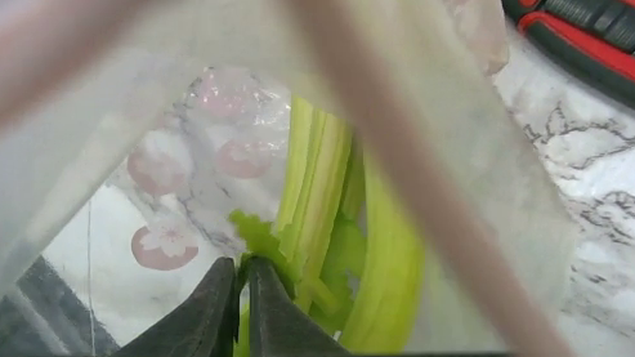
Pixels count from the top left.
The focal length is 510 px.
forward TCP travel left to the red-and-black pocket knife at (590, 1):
80 mm
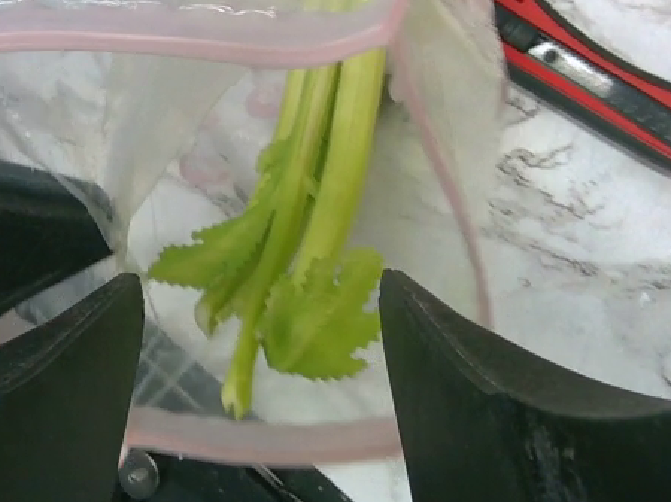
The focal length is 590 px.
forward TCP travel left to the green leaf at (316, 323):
31 mm
